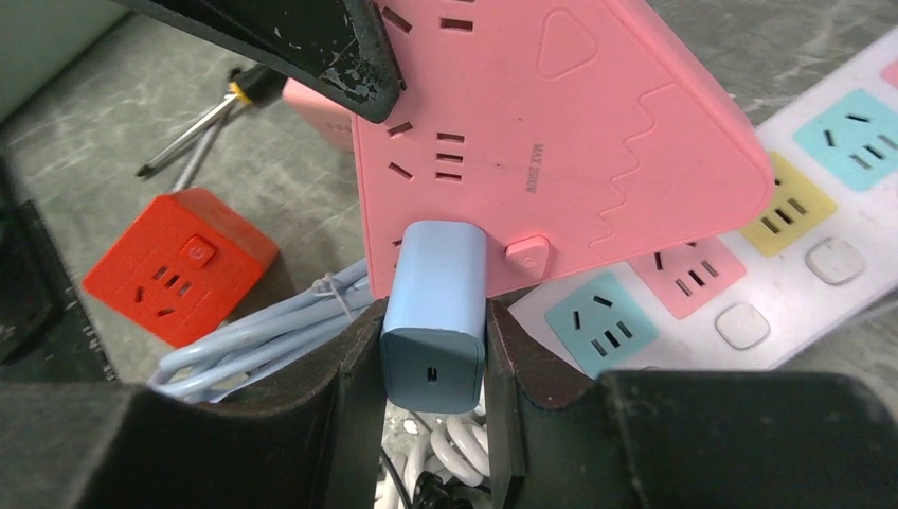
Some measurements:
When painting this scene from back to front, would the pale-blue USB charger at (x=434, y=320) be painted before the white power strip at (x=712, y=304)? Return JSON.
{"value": "no"}
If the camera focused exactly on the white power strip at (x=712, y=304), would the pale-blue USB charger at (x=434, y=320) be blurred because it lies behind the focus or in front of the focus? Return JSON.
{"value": "in front of the focus"}
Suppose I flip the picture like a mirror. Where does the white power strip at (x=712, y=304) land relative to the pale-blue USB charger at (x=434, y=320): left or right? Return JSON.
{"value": "left"}
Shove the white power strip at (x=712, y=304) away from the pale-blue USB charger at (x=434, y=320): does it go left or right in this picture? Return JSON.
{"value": "right"}
